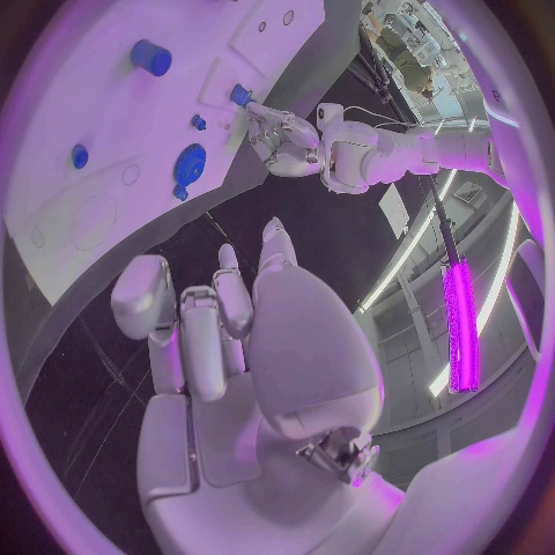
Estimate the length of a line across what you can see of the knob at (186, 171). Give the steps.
Physical size ~ 7.7 cm
Edges: (174, 196), (200, 145)
Apparent size = sqrt((200 - 174)**2 + (196 - 145)**2) = 57 px
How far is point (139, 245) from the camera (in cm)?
21.8
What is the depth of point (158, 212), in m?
0.218
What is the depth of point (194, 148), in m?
0.186
